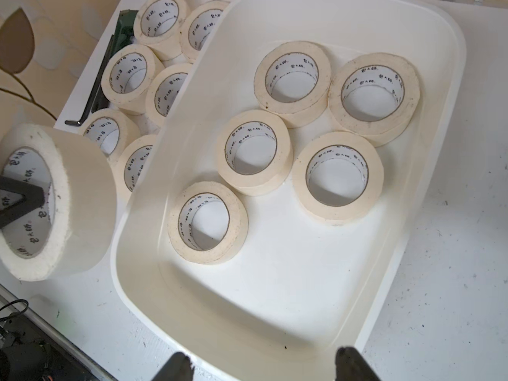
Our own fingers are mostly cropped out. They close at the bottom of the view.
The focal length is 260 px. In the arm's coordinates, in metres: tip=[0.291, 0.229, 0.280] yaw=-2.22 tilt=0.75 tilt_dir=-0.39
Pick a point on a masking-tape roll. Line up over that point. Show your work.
Masking-tape roll: at (55, 242)
Where the gripper would land: (306, 315)
Offset right in the image ~ -0.178 m
Offset up in the image ~ 0.059 m
Image right, in the arm's axes = (cos(yaw), sin(yaw)) = (cos(-2.22), sin(-2.22)) = (-0.605, -0.797)
Image up, in the arm's axes = (-sin(yaw), cos(yaw)) = (0.797, -0.605)
Move = offset right * image right + offset up * image up = -0.178 * (-0.605, -0.797) + 0.059 * (0.797, -0.605) = (0.155, 0.106) m
New position = tip + move = (0.291, 0.229) + (0.155, 0.106) = (0.446, 0.335) m
Length of the move = sqrt(0.155**2 + 0.106**2) = 0.188 m
Lined up before the move (within 0.02 m)? 0.188 >= 0.02, so no
